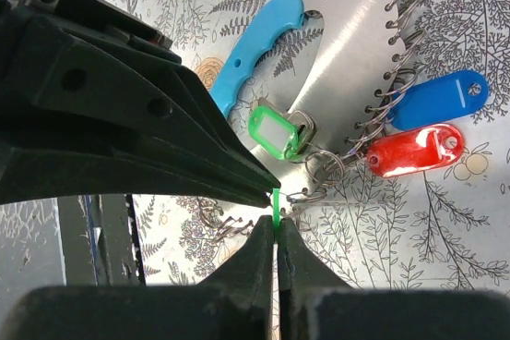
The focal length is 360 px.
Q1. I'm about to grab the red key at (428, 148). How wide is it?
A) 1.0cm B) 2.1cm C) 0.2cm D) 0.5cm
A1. B)

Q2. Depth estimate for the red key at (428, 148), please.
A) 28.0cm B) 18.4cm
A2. B)

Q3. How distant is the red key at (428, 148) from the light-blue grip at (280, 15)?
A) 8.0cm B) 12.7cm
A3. B)

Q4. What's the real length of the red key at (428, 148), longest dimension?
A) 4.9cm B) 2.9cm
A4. A)

